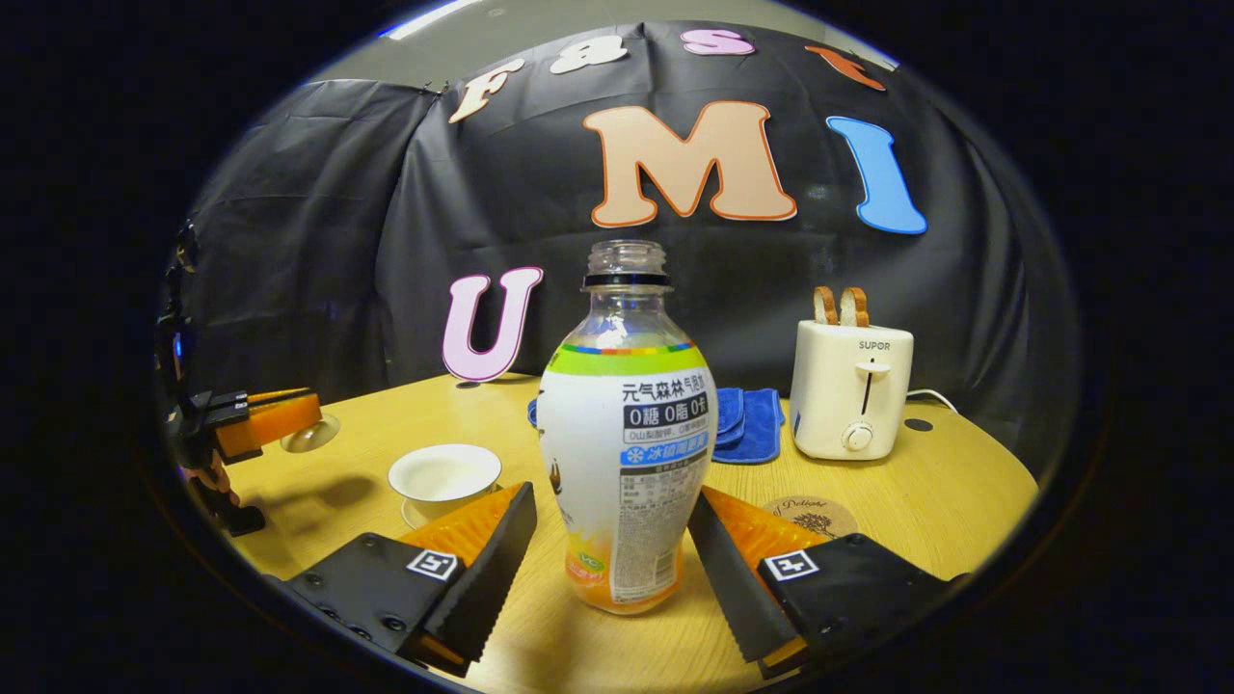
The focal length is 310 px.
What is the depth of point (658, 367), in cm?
8.8
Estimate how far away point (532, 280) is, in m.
0.70
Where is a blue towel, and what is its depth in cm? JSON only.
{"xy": [756, 449], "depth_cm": 34.5}
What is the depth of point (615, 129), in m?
0.47
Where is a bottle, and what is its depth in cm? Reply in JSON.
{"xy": [628, 417], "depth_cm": 8.2}
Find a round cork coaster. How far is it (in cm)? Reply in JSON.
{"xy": [812, 512], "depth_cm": 20.4}
